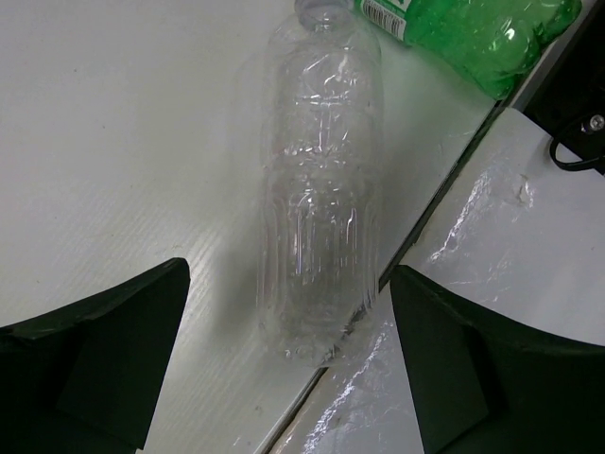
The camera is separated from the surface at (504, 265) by 0.231 meters.
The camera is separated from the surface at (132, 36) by 0.224 meters.
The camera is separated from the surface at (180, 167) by 0.222 meters.
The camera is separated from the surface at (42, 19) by 0.221 meters.
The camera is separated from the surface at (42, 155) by 0.217 meters.
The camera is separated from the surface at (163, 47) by 0.225 meters.
